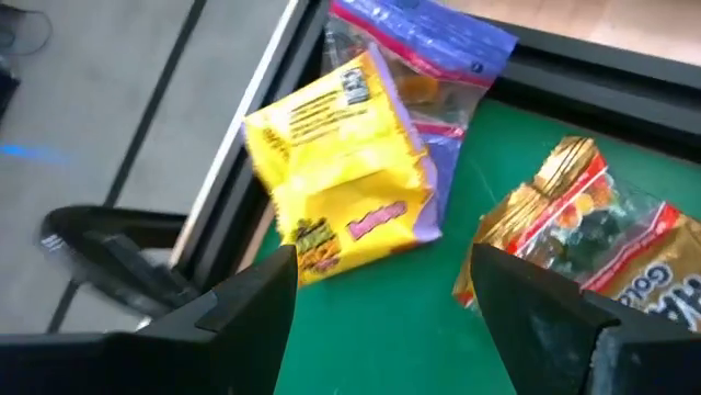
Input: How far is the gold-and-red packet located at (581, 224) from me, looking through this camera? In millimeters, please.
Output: roughly 114 mm
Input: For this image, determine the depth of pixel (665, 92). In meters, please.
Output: roughly 0.108 m
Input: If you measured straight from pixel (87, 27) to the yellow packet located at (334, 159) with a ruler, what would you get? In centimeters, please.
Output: roughly 228.2 cm
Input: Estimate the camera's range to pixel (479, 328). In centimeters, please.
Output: roughly 13.2 cm
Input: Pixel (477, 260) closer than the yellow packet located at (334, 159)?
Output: yes
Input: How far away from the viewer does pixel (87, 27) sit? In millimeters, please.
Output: roughly 1768 mm
